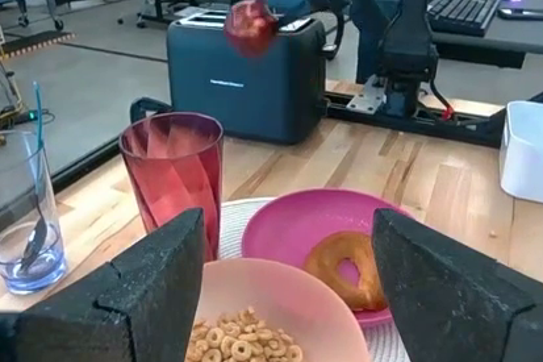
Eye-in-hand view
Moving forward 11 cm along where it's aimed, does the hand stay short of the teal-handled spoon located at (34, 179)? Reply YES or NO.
YES
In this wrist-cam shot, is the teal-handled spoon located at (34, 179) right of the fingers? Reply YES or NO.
NO
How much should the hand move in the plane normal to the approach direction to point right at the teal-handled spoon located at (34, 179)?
left 20.9 cm; down 10.1 cm
